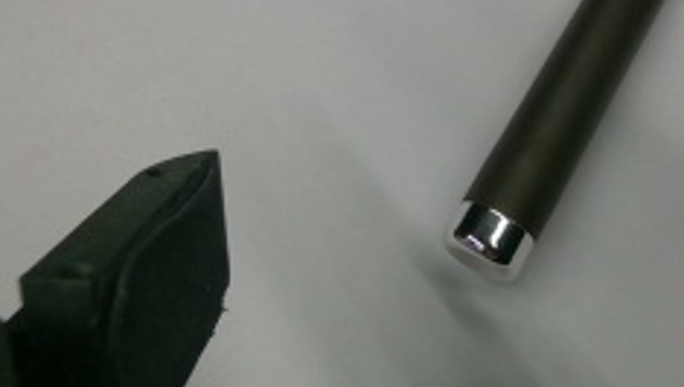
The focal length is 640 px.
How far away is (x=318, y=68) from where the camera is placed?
0.576 feet

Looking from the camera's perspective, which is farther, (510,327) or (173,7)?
(173,7)

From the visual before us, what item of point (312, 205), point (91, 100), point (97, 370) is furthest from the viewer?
point (91, 100)

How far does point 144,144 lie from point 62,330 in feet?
0.387

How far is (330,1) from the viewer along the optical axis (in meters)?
0.182

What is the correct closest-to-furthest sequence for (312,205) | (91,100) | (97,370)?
(97,370)
(312,205)
(91,100)

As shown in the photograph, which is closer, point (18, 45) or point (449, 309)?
point (449, 309)

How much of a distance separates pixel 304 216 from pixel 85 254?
3.71 inches

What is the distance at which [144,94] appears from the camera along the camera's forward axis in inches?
7.24

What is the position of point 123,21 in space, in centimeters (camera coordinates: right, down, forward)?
(-6.5, -5.2, 19.4)

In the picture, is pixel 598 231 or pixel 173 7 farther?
pixel 173 7

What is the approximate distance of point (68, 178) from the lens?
180mm

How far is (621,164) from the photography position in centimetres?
15.0

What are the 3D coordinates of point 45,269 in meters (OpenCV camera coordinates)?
(-0.030, 0.008, 0.068)

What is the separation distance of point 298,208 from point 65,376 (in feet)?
0.320

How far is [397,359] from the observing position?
0.147 m

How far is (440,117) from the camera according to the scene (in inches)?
6.44

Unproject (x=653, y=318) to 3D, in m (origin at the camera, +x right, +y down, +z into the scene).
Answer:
(0.070, 0.028, 0.138)

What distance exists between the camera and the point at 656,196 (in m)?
0.146

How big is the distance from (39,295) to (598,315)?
0.382 ft

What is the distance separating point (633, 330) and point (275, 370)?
0.270 feet

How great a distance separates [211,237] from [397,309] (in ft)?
0.227

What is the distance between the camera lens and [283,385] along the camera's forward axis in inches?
5.93
